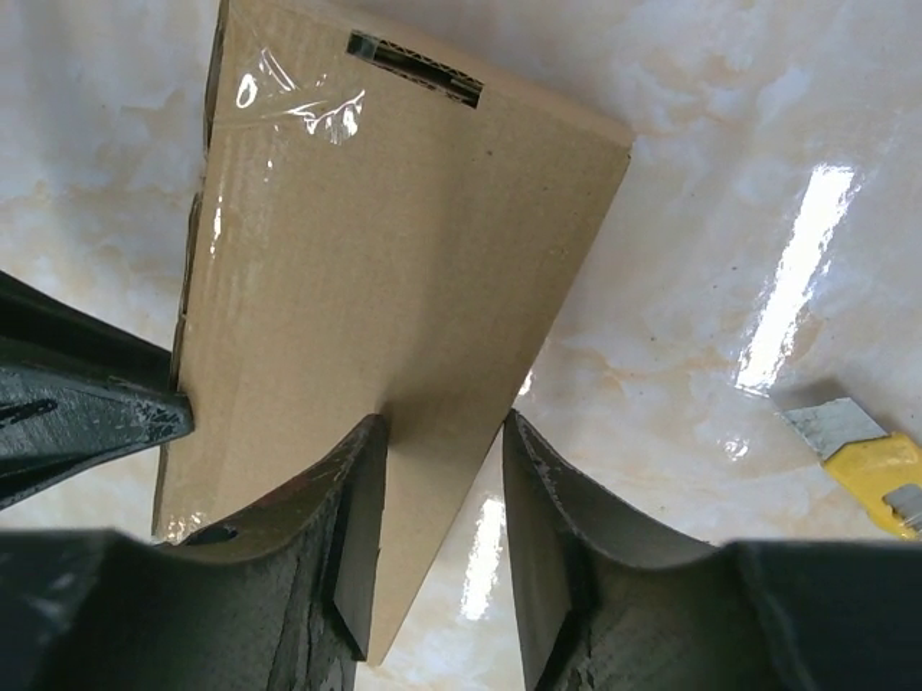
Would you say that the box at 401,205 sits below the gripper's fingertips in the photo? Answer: No.
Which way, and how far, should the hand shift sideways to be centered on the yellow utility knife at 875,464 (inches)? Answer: Estimate: 4.8 inches right.
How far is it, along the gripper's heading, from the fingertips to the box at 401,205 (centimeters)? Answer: About 2.5 centimeters, forward only.
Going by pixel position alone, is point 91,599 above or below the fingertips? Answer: In the image, point 91,599 is below the fingertips.
